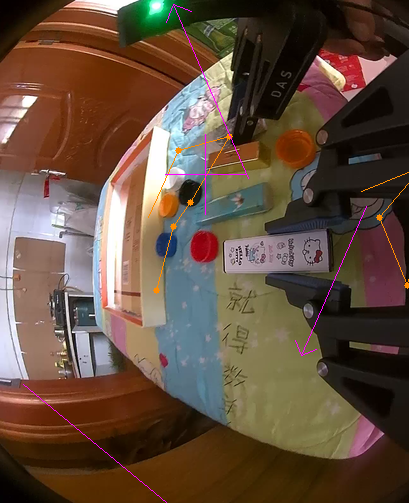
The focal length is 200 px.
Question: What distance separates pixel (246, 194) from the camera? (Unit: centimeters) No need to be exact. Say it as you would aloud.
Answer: Fifteen centimetres.

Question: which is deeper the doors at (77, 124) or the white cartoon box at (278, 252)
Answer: The doors.

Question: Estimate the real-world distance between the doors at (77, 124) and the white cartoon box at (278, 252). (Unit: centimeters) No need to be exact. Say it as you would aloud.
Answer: Ninety-one centimetres.

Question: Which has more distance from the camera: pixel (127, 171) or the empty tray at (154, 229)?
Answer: Pixel (127, 171).

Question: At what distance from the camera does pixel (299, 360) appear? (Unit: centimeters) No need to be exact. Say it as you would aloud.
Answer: Eleven centimetres.

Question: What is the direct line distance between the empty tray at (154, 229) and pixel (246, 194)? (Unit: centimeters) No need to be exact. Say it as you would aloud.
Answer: Fourteen centimetres.

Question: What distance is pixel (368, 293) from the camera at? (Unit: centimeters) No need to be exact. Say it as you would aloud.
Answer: Eight centimetres.

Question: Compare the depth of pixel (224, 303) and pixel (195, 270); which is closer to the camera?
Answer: Pixel (224, 303).

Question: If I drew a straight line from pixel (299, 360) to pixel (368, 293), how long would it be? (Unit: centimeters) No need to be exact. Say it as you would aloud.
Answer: Seven centimetres.

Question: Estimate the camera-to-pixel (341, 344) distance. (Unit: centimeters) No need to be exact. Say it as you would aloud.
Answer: Six centimetres.

